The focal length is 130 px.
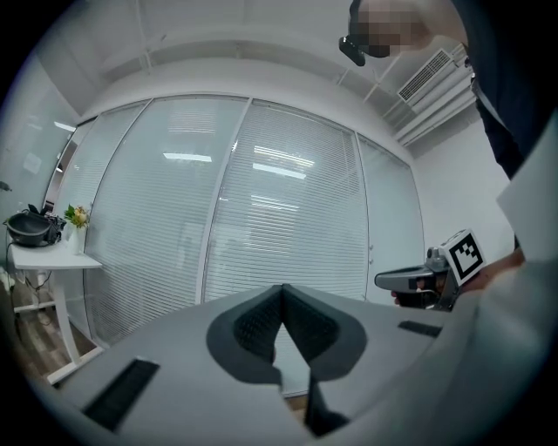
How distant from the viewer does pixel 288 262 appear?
0.60m

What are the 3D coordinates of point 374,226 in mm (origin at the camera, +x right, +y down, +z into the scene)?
(640, 23, 764)

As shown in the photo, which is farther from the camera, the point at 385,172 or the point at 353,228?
the point at 385,172

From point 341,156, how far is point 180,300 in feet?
3.99

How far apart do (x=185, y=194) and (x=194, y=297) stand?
460 mm

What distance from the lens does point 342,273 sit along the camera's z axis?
0.66 metres

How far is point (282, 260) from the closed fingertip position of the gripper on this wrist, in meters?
0.50

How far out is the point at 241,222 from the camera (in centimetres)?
57.9

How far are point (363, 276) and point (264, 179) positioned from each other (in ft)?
2.64

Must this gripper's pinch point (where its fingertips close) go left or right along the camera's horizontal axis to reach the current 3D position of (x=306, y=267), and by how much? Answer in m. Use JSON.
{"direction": "right", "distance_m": 0.129}

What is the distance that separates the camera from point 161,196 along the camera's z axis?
485mm

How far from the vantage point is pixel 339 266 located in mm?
662

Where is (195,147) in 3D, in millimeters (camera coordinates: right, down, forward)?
(-429, -395, 561)

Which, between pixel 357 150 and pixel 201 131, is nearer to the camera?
pixel 201 131

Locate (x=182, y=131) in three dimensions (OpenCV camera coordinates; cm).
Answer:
(-53.5, -51.8, 54.7)

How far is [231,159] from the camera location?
61.0 cm

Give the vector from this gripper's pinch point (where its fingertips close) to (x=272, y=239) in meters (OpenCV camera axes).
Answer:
(-0.036, 0.023, 0.490)

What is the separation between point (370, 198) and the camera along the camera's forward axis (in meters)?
0.80

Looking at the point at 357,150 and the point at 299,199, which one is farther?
the point at 357,150

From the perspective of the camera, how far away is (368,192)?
31.43 inches

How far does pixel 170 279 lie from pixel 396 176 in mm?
1786

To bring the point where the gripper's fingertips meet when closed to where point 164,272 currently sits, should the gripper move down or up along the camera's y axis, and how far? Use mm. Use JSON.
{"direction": "down", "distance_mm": 158}

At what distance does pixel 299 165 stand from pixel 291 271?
0.57 metres

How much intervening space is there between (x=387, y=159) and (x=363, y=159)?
42.0 cm

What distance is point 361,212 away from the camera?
0.76 meters
